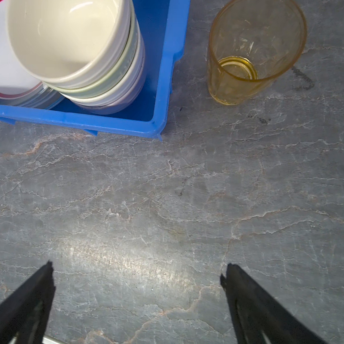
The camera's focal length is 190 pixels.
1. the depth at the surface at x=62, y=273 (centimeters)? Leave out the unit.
28.2
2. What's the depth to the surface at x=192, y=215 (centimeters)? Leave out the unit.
27.9
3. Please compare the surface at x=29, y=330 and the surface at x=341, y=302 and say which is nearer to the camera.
surface at x=29, y=330
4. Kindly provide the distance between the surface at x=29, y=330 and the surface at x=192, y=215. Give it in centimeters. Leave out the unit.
22.4
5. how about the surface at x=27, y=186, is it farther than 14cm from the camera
Yes
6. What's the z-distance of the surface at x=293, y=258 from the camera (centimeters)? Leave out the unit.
27.4
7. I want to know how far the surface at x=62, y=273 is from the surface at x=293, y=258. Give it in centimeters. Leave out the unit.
32.2
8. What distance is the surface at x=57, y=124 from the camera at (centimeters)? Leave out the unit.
19.2
